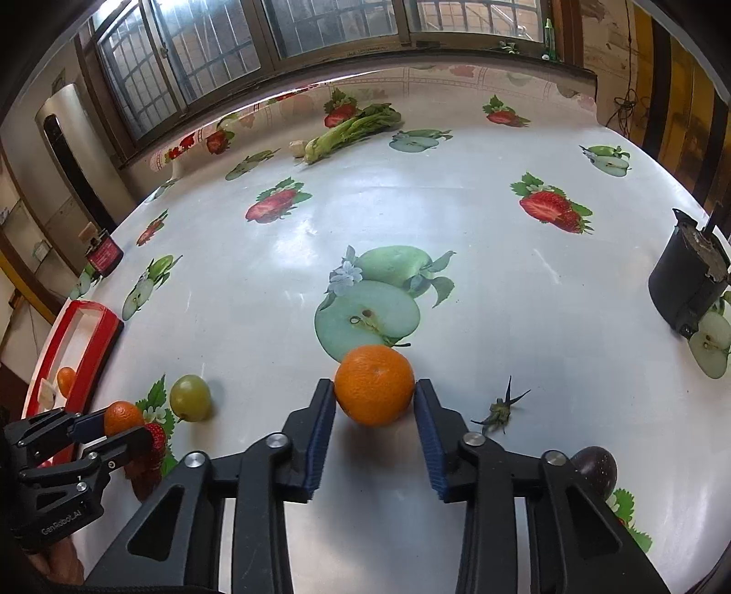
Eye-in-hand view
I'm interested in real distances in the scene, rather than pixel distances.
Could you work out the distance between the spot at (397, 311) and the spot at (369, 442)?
about 7.3 cm
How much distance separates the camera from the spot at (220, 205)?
about 29.7 cm
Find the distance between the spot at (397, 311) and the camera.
about 15.7 cm
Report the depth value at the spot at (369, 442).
about 11.9 cm
